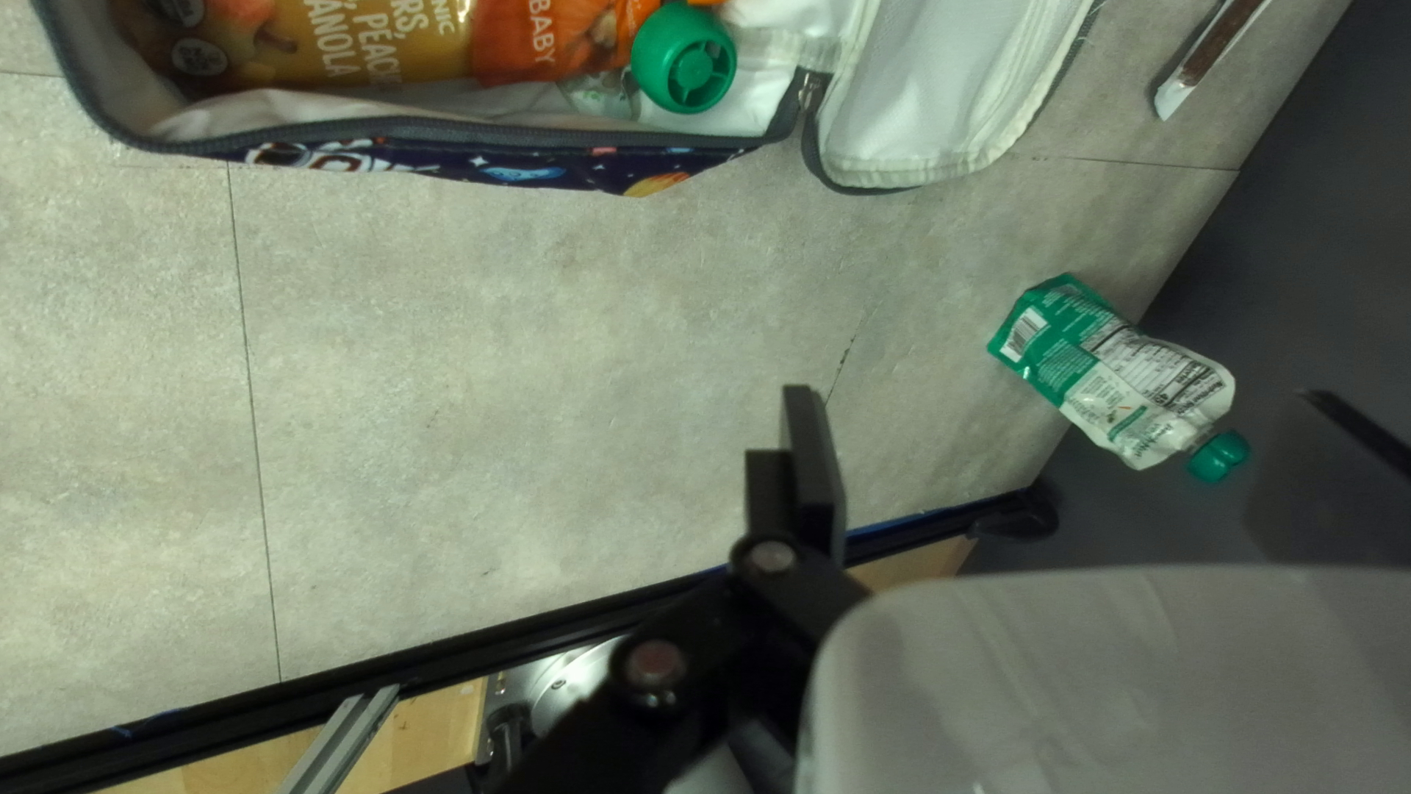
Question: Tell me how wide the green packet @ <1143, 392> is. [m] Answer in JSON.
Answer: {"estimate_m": 0.072}

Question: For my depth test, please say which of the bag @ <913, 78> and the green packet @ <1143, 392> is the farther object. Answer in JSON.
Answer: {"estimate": "green packet"}

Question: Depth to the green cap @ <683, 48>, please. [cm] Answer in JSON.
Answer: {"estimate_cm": 23.9}

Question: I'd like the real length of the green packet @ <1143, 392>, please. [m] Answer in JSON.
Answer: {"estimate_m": 0.158}

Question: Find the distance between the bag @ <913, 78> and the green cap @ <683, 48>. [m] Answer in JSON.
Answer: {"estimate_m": 0.124}

